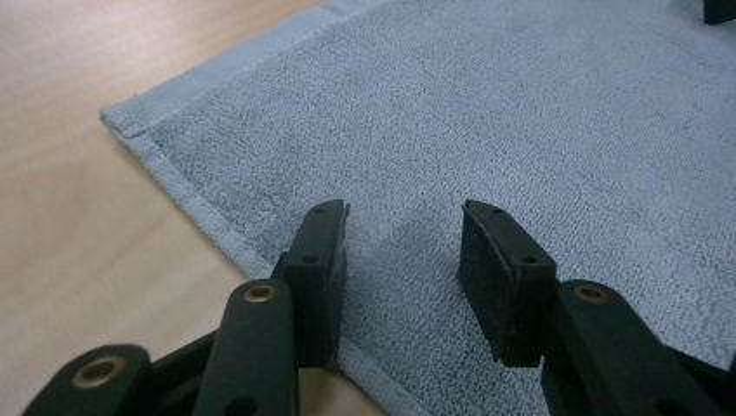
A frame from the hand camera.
Please give distance of the spot at (120, 16) from the spot at (275, 243). Report lengths in mm. 131
hey which is further back, the spot at (519, 351) or the spot at (141, 35) spot at (141, 35)
Which would the camera see as farther away: the spot at (216, 167) or the spot at (210, 23)? spot at (210, 23)
The spot at (120, 16) or the spot at (235, 273), farther from camera? spot at (120, 16)
